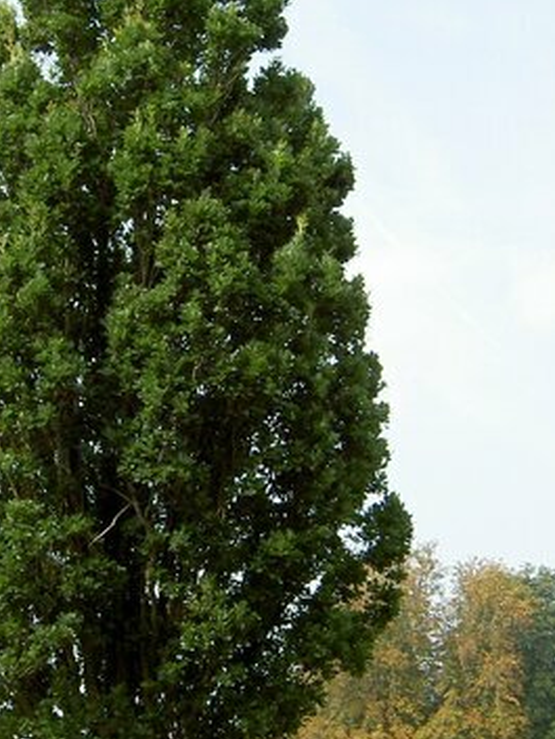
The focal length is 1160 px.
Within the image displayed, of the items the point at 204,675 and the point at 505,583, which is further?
the point at 505,583

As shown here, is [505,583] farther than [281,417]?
Yes

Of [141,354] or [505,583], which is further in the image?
[505,583]

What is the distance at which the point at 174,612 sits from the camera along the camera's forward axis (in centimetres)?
1739

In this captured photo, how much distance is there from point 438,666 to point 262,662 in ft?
133

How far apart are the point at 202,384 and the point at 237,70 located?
18.7ft

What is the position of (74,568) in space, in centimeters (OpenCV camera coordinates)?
(-289, 282, 1629)

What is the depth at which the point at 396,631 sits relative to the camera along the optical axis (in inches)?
2146

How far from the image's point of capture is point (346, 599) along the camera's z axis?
1864 centimetres

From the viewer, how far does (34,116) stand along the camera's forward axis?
18.1 metres

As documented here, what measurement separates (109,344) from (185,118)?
12.5 feet

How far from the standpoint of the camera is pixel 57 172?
57.6ft

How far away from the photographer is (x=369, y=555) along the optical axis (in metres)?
19.1

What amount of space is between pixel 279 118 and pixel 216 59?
5.21 feet

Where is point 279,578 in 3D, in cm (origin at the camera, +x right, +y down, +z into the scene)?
(3, 311, 1722)

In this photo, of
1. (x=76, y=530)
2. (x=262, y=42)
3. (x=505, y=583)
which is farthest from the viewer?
(x=505, y=583)

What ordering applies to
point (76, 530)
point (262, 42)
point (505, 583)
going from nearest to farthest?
point (76, 530) < point (262, 42) < point (505, 583)

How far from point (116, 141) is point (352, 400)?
5.61 meters

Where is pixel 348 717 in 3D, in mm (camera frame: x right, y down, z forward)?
(3256, 15930, 53060)

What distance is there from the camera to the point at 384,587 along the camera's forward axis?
761 inches

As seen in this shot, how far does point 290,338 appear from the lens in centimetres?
1791

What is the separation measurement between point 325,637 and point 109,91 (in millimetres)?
9106

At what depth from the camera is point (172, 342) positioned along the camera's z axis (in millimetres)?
17040
